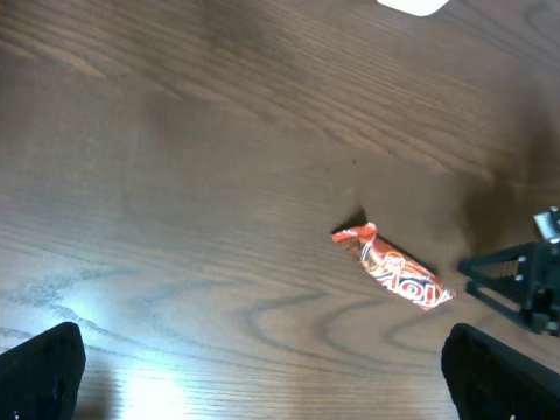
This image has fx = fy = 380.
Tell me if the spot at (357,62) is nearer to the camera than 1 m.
yes
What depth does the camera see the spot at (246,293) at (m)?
0.421 m
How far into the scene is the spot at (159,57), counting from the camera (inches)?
15.1 in
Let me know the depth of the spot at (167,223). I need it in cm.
38.9 cm
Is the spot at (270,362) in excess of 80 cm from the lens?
no
